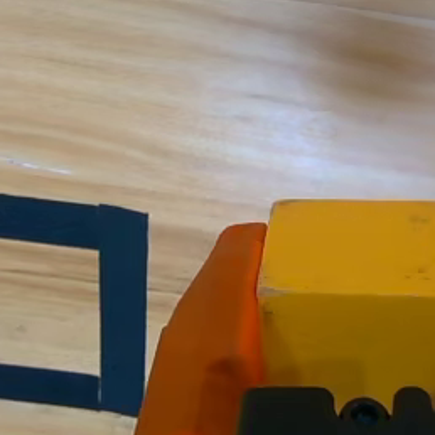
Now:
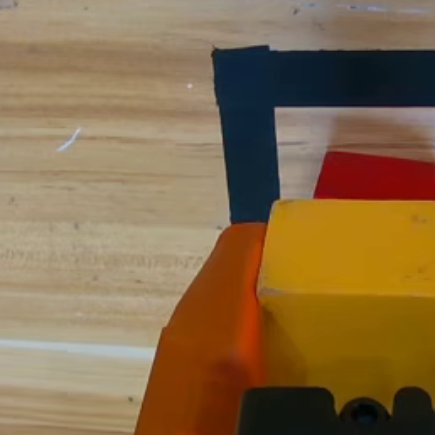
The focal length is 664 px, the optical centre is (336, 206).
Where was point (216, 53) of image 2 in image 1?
out of view
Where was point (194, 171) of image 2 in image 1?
out of view
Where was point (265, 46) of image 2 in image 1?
out of view
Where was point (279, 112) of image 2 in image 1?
out of view
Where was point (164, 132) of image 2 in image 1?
out of view
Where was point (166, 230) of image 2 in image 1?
out of view
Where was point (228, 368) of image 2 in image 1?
on the gripper
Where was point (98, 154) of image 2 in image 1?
out of view
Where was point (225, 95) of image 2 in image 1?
out of view
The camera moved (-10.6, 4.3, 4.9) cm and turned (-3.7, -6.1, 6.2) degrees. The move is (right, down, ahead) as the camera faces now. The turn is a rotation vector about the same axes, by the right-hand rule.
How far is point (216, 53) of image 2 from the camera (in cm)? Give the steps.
Match in image 1: out of view, so can't triangulate
Depth ≈ 22.7 cm
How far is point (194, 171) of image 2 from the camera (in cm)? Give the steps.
Match in image 1: out of view, so can't triangulate
Depth ≈ 24.8 cm
